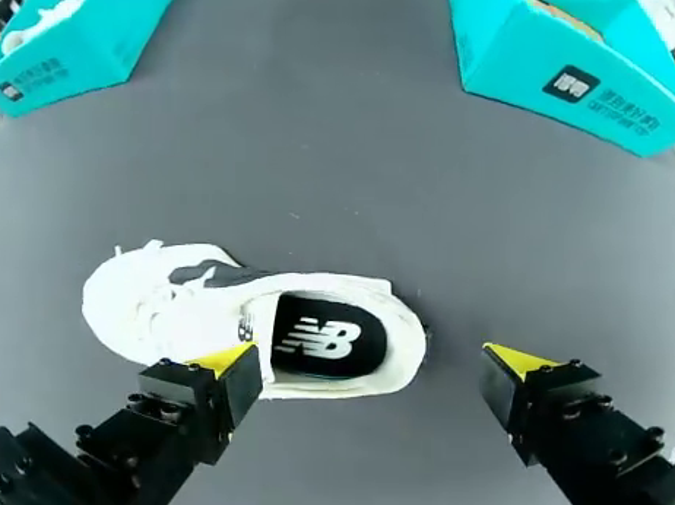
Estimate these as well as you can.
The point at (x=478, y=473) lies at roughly 240 mm from the camera.
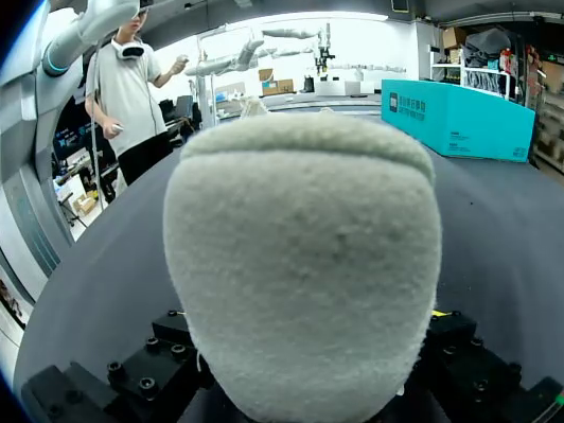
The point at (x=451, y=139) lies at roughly 300 mm from the camera.
